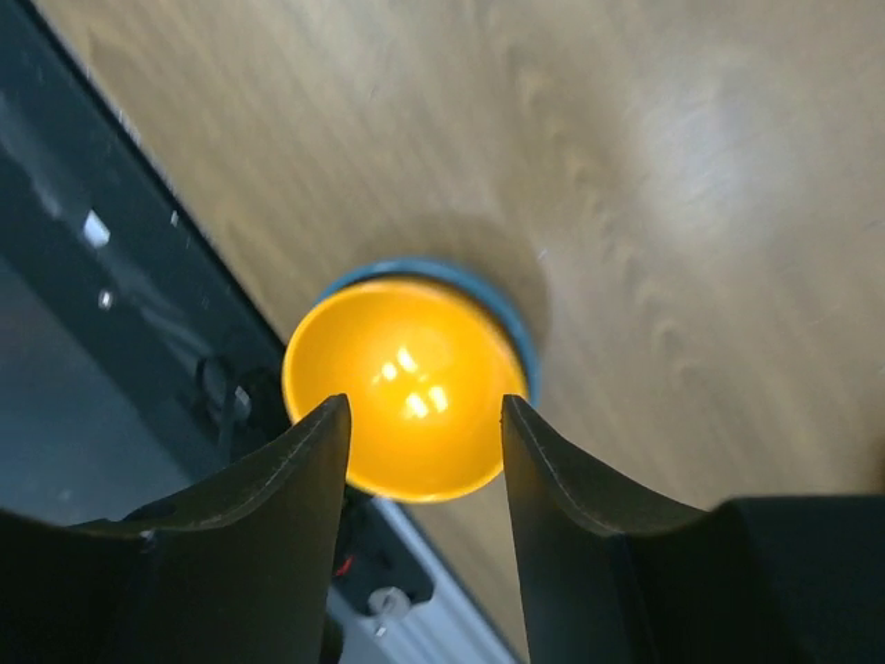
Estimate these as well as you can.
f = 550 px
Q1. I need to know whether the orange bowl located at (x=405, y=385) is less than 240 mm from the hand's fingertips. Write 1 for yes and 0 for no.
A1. 1

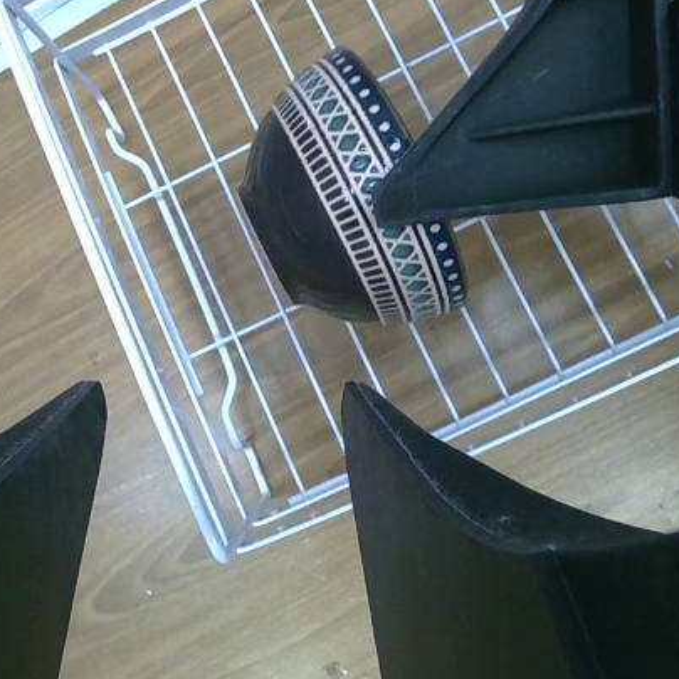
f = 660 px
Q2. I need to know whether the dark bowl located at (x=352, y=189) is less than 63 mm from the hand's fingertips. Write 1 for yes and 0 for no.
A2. 0

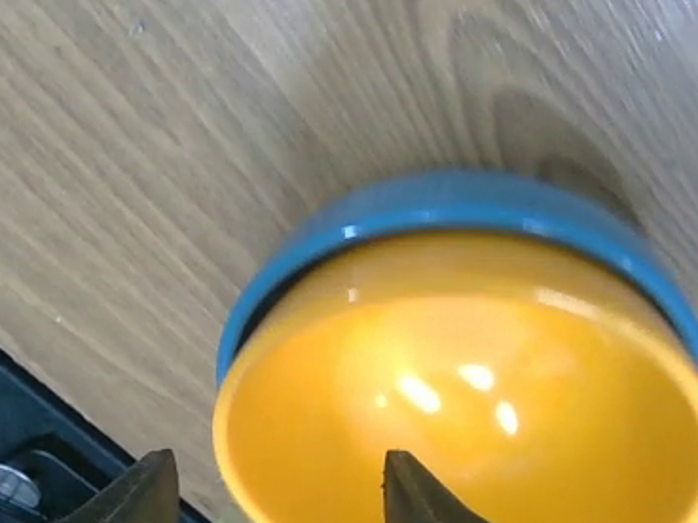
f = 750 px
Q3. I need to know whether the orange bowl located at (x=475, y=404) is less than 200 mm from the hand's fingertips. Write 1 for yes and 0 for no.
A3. 1

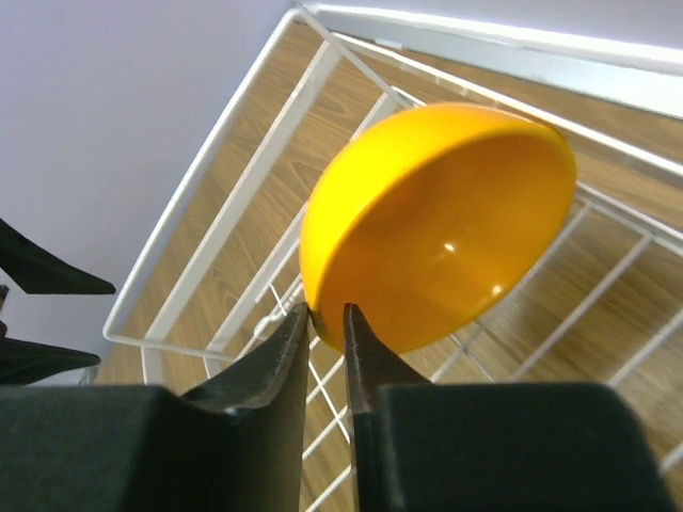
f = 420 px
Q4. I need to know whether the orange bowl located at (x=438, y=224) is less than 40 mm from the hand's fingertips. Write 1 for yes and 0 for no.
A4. 0

